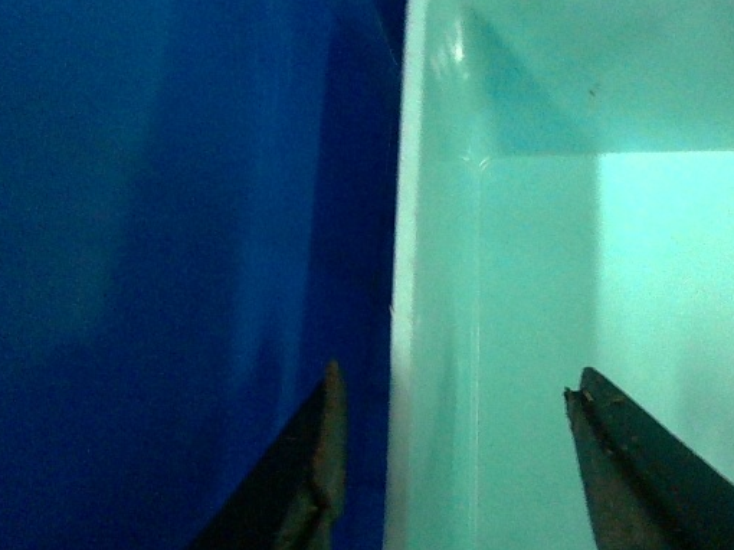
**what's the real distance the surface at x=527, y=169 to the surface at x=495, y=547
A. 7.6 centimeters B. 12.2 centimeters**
B

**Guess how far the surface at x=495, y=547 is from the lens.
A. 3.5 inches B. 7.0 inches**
B

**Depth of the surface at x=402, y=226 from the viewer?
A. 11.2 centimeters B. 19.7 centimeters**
A

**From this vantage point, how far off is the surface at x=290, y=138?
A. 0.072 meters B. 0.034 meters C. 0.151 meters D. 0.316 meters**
C

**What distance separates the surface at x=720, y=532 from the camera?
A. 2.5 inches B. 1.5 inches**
A

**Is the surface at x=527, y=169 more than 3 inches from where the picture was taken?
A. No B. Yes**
B

